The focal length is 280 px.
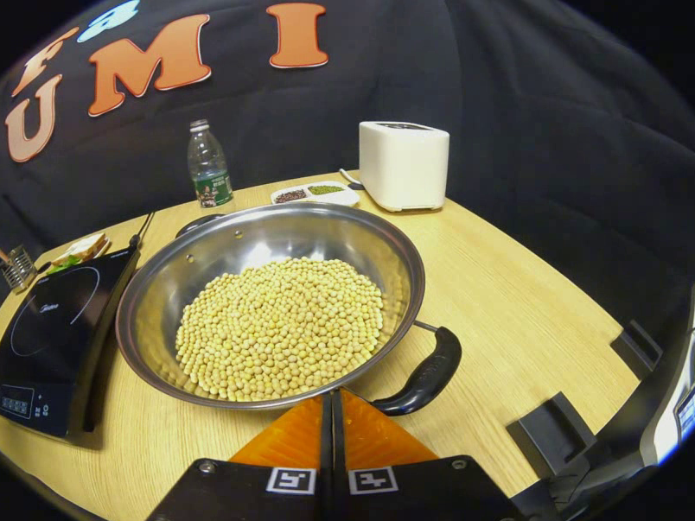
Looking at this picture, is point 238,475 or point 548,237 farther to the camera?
point 548,237

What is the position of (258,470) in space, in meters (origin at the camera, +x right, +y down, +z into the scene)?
(-0.026, 0.071, 0.057)

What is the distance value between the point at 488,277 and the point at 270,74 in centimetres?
69.2

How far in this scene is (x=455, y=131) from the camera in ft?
2.473

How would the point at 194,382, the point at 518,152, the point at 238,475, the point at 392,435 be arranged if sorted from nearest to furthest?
the point at 238,475, the point at 392,435, the point at 194,382, the point at 518,152

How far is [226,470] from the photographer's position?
0.054 metres

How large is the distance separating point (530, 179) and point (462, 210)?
1.320 ft

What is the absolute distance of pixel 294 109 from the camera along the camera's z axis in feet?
1.986

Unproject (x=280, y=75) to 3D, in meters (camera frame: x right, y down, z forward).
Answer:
(-0.156, -0.533, 0.538)

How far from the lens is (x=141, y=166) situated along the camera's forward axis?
1.721ft

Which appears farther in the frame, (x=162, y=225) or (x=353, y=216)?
(x=162, y=225)

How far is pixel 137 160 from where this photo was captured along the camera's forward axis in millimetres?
511

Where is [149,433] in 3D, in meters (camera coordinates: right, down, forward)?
(-0.148, 0.147, 0.129)

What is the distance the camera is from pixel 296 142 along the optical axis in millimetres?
660

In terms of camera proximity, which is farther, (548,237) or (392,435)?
(548,237)

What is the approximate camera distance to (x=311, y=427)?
0.096 metres

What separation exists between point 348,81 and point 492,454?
0.843 metres

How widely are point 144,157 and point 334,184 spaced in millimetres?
493

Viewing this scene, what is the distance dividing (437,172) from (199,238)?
1.148 ft

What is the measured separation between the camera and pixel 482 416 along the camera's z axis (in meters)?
0.150

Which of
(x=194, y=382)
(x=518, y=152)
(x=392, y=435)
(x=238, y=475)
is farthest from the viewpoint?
(x=518, y=152)

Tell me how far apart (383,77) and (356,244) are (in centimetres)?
66.2

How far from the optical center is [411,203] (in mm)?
422
